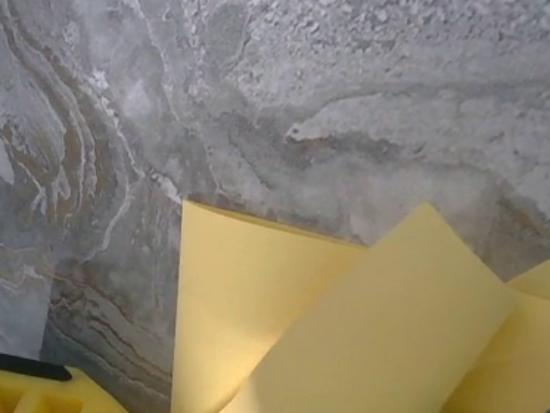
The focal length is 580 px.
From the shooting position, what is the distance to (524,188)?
8.3cm

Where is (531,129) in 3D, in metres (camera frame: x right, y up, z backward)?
(0.036, 0.011, -0.081)

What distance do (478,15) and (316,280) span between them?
50mm

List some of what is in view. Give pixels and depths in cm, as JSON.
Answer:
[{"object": "paper", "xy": [347, 376], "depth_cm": 8.5}]

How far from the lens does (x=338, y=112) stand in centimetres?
9.9

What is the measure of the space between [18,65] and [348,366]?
0.412ft

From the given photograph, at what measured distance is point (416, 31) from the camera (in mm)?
89

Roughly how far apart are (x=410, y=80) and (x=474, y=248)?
0.028 meters

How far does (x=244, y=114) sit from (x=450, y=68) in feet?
0.133

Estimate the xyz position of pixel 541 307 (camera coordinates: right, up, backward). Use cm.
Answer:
(3.6, -1.4, -7.8)

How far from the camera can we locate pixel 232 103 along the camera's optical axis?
0.113 metres

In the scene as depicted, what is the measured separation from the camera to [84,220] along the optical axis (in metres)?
0.147

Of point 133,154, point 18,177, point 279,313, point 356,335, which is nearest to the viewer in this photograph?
point 356,335

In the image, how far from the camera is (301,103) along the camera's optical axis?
104 mm

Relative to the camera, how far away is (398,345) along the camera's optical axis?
0.081 meters

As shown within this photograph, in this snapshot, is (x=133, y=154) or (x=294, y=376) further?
(x=133, y=154)

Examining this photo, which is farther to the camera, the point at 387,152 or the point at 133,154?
the point at 133,154

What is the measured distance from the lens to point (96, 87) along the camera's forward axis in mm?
138
